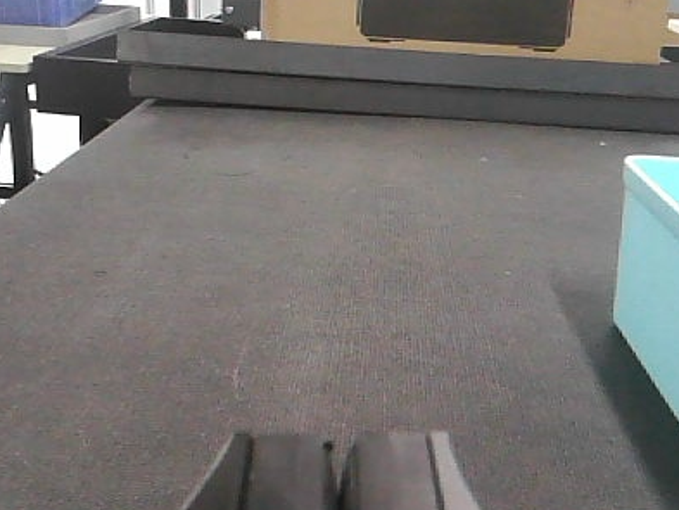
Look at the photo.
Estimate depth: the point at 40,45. 1.462 meters.
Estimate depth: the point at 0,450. 0.362 meters.
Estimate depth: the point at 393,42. 0.963 meters.
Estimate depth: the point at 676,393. 0.415 meters.
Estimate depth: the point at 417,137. 0.904 meters.
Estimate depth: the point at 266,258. 0.579 meters.
